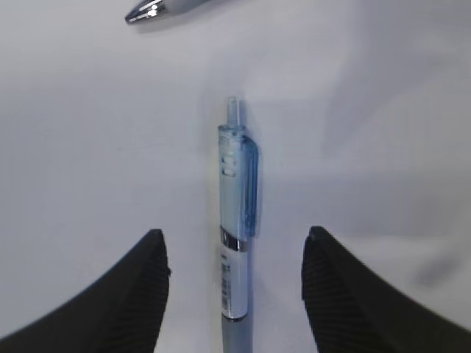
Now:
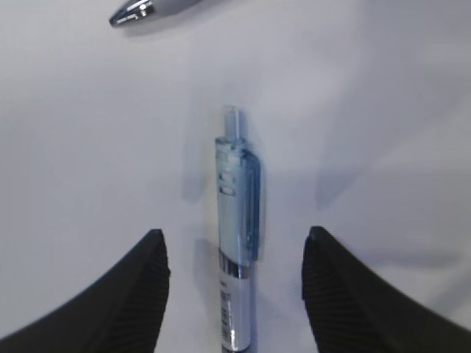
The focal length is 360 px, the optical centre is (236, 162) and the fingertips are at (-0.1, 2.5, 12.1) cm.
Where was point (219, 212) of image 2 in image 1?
[221, 193]
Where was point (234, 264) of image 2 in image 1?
[234, 238]
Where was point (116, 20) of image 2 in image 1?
[129, 18]
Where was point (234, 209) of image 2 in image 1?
[234, 189]
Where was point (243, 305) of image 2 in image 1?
[241, 276]
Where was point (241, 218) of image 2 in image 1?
[240, 196]
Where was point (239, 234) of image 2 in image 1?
[238, 211]
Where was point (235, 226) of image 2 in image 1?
[235, 205]
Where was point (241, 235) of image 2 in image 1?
[240, 212]
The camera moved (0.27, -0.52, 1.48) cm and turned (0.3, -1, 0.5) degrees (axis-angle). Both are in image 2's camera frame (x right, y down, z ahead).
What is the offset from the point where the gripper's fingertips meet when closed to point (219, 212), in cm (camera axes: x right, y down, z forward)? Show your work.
In image 1: (221, 193)
Lens distortion: small
With the camera's turn undone = (221, 193) rotated by (-0.3, 1, -0.5) degrees = (228, 195)
Disparity in y = 195 - 212 = -17 px
Pixels from centre = 195 - 162 = 33 px
Depth = (focal length × move down - pixels from centre × move ahead) / disparity = (360 × (-0.52) - 33 × 1.48) / (-17) = (-187.2 - 48.84) / (-17) = -236.04 / (-17) = 13.9 cm
Right of the camera = (x - centre x) × depth / focal length = (219 - 236) × 13.9 / 360 = -0.7 cm
Down from the camera = (y - centre y) × depth / focal length = (212 - 162) × 13.9 / 360 = 1.9 cm
Offset = (right, down, depth) - fingertips = (-0.7, 1.9, 13.9) - (-0.1, 2.5, 12.1) = (-0.6, -0.6, 1.8) cm
Between the fingers? no
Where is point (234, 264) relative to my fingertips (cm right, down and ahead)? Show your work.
In image 1: (234, 238)
Lens distortion: small
With the camera's turn undone = (234, 238) rotated by (-0.3, 1, -0.5) degrees = (241, 240)
Disparity in y = 240 - 264 = -24 px
Pixels from centre = 240 - 162 = 78 px
Depth = (focal length × move down - pixels from centre × move ahead) / disparity = (360 × (-0.52) - 78 × 1.48) / (-24) = (-187.2 - 115.44) / (-24) = -302.64 / (-24) = 12.6 cm
Right of the camera = (x - centre x) × depth / focal length = (234 - 236) × 12.6 / 360 = -0.1 cm
Down from the camera = (y - centre y) × depth / focal length = (264 - 162) × 12.6 / 360 = 3.6 cm
Offset = (right, down, depth) - fingertips = (-0.1, 3.6, 12.6) - (-0.1, 2.5, 12.1) = (0.0, 1.1, 0.5) cm
Between the fingers? maybe
